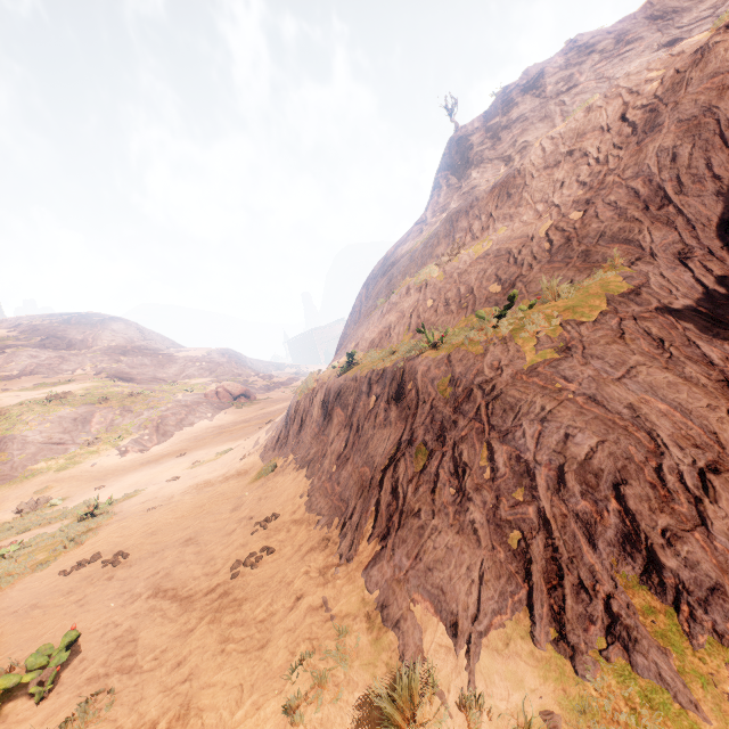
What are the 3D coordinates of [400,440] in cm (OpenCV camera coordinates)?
(57, 121, 582)

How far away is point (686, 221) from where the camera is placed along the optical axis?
691cm

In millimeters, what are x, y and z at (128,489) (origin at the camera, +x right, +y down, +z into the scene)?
(-10086, 5323, 15555)

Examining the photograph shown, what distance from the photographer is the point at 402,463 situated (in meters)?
5.30

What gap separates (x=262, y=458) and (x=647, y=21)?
1581 inches

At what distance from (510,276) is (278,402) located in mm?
31037

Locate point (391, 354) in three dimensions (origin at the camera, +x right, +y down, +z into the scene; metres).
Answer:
(0.71, -0.26, 9.68)

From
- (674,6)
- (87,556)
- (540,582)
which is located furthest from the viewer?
(674,6)

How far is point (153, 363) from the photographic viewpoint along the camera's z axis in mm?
55125

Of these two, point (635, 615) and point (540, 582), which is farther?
point (540, 582)

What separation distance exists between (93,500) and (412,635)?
50.7 feet

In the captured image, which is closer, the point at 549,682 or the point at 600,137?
the point at 549,682

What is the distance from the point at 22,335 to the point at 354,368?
231 ft

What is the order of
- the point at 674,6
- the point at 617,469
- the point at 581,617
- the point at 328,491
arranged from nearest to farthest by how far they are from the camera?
the point at 581,617, the point at 617,469, the point at 328,491, the point at 674,6

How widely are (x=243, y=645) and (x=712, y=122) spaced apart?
1182 centimetres

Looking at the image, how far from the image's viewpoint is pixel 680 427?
3.62 m

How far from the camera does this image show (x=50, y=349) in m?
53.5

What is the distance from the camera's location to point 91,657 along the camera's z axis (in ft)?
16.1

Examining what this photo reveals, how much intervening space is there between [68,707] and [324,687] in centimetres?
322

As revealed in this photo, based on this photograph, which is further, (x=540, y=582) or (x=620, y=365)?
(x=620, y=365)

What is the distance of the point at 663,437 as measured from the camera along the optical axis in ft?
11.7

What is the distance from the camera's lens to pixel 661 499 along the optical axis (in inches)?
124

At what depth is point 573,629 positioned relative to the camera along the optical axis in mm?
2838
